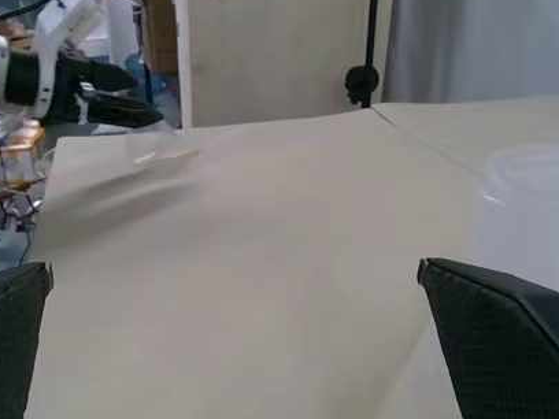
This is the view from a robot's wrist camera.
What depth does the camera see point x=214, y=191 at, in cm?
50.9
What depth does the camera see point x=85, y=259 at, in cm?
38.9
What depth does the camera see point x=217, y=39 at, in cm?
107.4
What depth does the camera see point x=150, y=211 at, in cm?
46.5
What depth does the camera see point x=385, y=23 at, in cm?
123.1
